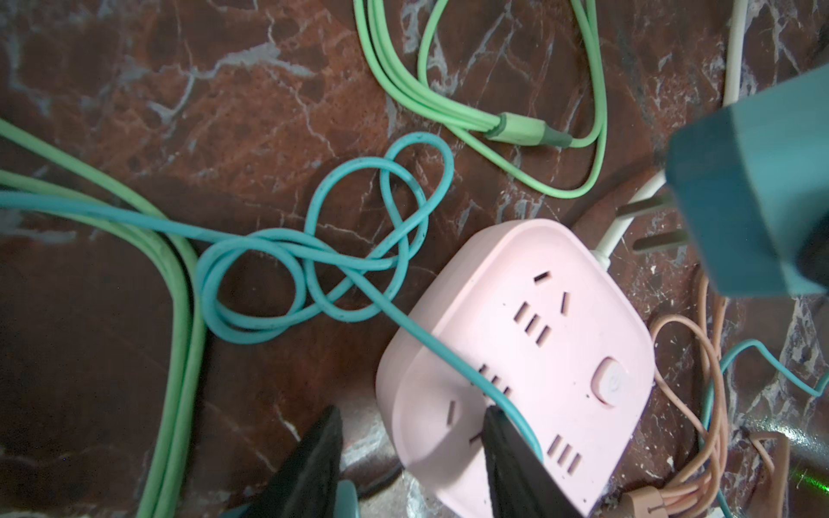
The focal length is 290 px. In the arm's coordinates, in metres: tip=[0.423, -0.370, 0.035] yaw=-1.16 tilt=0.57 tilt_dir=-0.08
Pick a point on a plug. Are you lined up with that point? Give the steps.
Plug: at (754, 192)
Spot straight below the gripper: (410, 425)
Error right in the image ≈ 0.060 m
Error up in the image ≈ 0.062 m
Image right, in the arm's axes = (cos(yaw), sin(yaw)) = (cos(-1.16), sin(-1.16)) = (0.399, -0.917)
Image up, in the arm's axes = (-sin(yaw), cos(yaw)) = (0.917, 0.399)
Move = error right × image right + error up × image up = 0.060 × (0.399, -0.917) + 0.062 × (0.917, 0.399) = (0.081, -0.030) m
New position = tip + move = (0.423, -0.370) + (0.081, -0.030) = (0.504, -0.400) m
Length of the move = √(0.081² + (-0.030)²) = 0.086 m
Lined up (within 0.02 m)? 0.086 ≥ 0.02, so no
